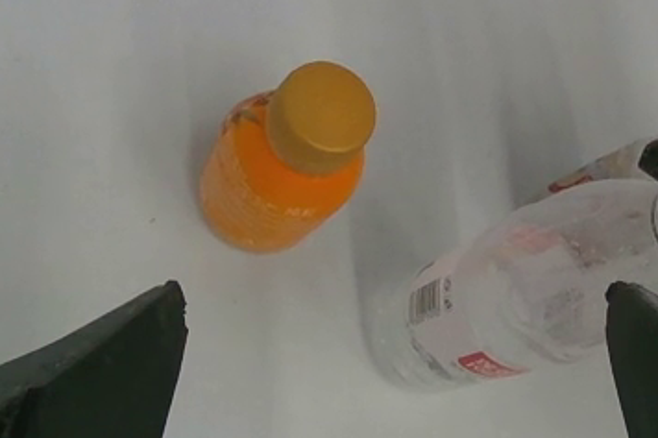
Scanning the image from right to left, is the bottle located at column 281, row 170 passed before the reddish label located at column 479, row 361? no
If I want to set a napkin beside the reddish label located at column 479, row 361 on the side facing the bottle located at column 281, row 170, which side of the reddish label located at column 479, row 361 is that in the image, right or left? left
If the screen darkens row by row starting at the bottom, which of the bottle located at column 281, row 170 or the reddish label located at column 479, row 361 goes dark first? the reddish label
